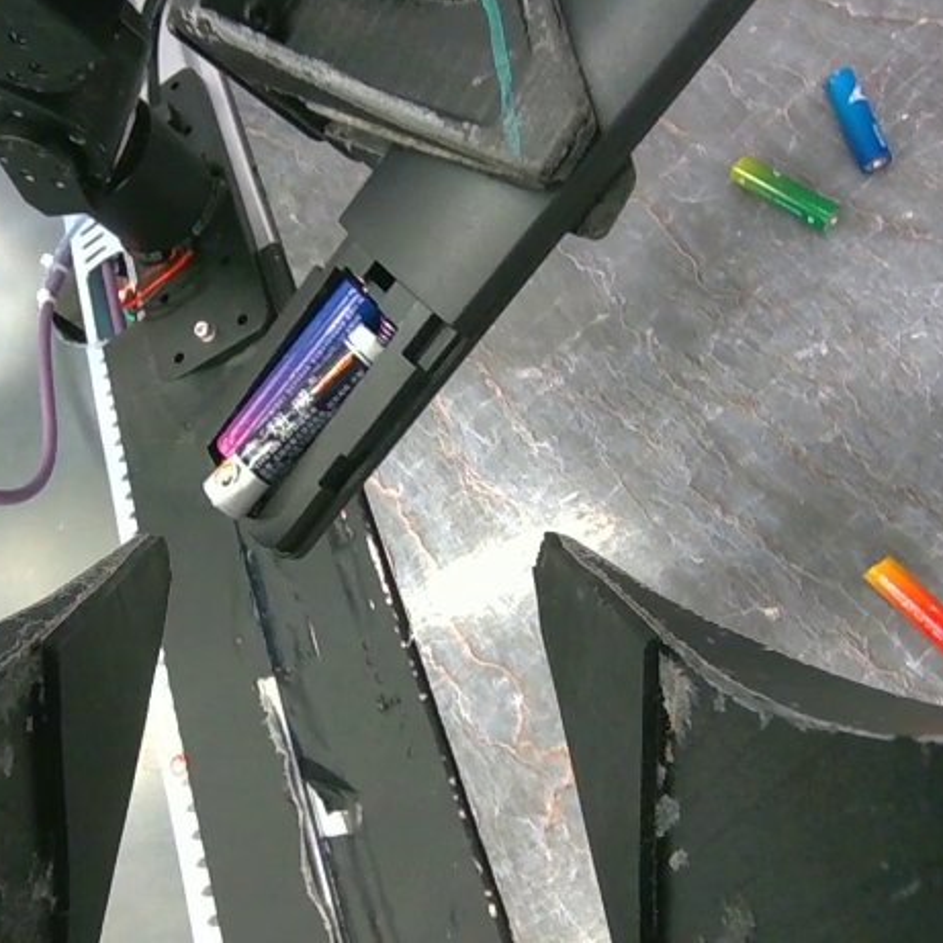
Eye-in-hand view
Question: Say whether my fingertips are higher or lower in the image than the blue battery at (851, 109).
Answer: Lower

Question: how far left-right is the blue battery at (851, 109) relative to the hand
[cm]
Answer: Right by 18.6 cm

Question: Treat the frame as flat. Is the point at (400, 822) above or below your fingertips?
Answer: Below

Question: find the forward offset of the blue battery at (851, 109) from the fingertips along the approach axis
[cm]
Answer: 20.0 cm

